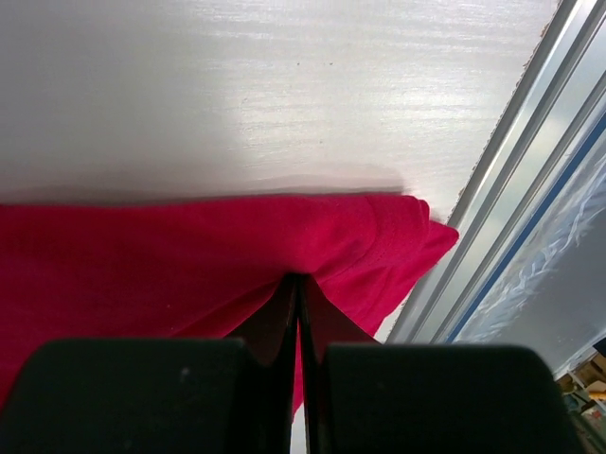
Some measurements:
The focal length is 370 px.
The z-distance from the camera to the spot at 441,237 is 168 millimeters.
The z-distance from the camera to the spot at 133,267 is 110 millimeters.
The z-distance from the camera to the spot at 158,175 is 97 millimeters.
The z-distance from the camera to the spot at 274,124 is 102 millimeters.
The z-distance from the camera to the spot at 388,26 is 96 millimeters.
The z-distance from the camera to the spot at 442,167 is 146 millimeters.
